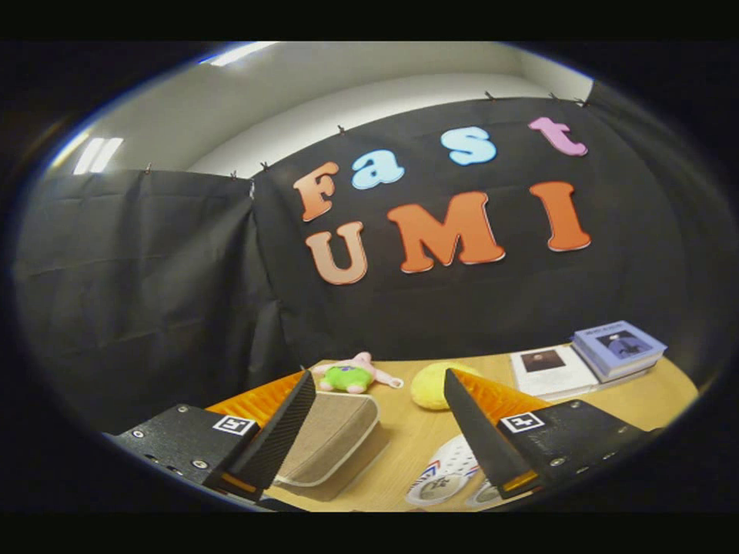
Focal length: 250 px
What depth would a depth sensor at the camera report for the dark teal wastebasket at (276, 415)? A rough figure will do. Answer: The camera can't see the dark teal wastebasket from here.
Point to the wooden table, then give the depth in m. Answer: (404, 446), 0.40m
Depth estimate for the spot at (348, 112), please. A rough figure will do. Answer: Roughly 0.97m.
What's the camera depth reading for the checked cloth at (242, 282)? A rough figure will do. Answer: I can't spot any checked cloth.
